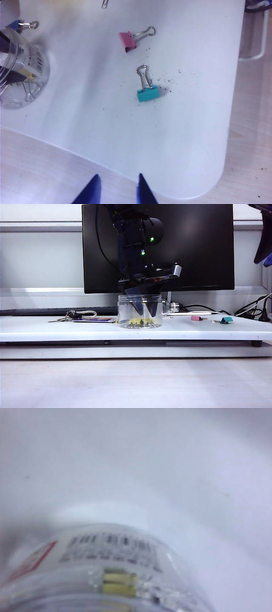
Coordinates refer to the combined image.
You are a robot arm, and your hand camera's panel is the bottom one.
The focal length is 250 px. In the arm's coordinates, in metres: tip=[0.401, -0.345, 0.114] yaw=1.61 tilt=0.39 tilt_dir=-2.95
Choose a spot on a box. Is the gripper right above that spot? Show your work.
Box: pixel (106, 591)
Where the gripper would land: (107, 573)
Error right in the picture ≈ 0.006 m
Error up in the picture ≈ 0.013 m (measured parallel to the ground, though from here the point appears below the landing spot)
Picture right, in the arm's axes = (cos(yaw), sin(yaw)) = (cos(1.61), sin(1.61)) = (-0.039, 0.999)
Picture up, in the arm's axes = (-sin(yaw), cos(yaw)) = (-0.999, -0.039)
Move = error right * picture right + error up * picture up = 0.006 * (-0.039, 0.999) + 0.013 * (-0.999, -0.039) = (-0.013, 0.005) m
Target = tip + move = (0.401, -0.345) + (-0.013, 0.005) = (0.388, -0.340) m
Distance to move = sqrt((-0.013)^2 + 0.005^2) = 0.014 m
Lined up (within 0.02 m)? 0.014 < 0.02, so yes
